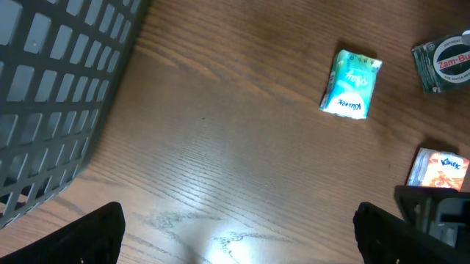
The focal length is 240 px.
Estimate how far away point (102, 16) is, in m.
0.213
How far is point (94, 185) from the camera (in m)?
0.340
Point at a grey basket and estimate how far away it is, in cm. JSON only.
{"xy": [67, 39], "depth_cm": 18.2}
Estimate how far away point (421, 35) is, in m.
0.307
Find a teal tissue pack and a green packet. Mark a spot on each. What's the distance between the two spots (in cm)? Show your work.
Teal tissue pack: pixel (353, 76), depth ≈ 28.2 cm
Green packet: pixel (441, 56), depth ≈ 28.6 cm
Difference in the image plane ≈ 11.3 cm
Depth difference = 28.6 - 28.2 = 0.4 cm
Total distance = √(difference in the image plane² + depth difference²) = √(11.3² + 0.4²) = 11.3 cm
